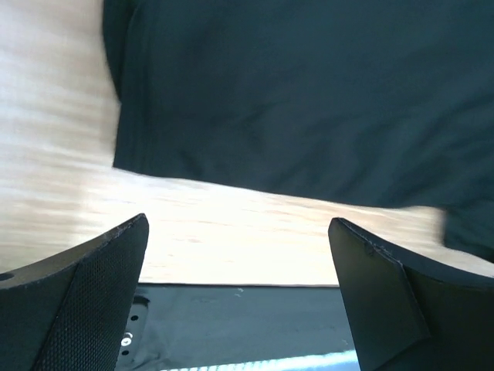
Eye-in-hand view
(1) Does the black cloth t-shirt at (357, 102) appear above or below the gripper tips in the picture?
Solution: above
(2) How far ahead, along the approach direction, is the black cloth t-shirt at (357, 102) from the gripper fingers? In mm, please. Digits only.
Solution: 130
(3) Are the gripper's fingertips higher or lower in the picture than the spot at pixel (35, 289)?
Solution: higher
